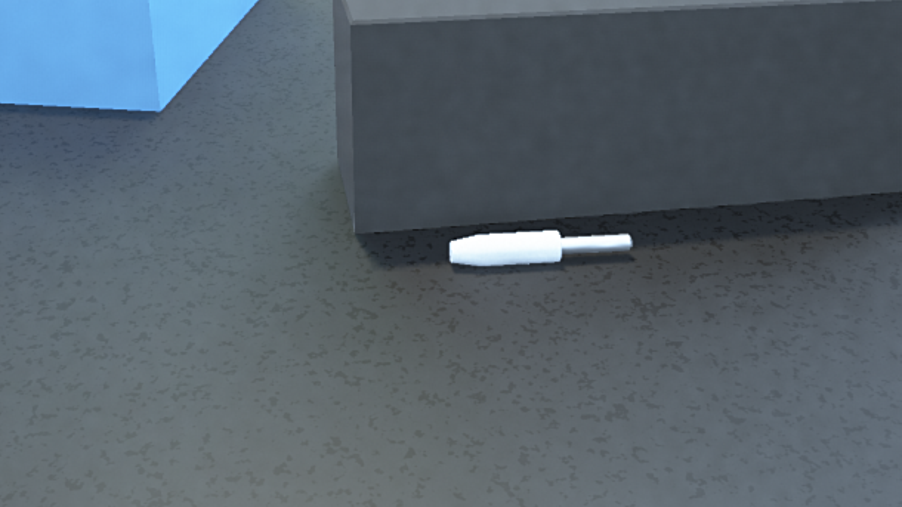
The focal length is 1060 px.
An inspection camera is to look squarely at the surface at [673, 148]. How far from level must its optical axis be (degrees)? 0 degrees
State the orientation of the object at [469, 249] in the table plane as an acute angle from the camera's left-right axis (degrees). 8 degrees
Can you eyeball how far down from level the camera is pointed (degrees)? 30 degrees
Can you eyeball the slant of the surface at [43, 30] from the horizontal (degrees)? 90 degrees
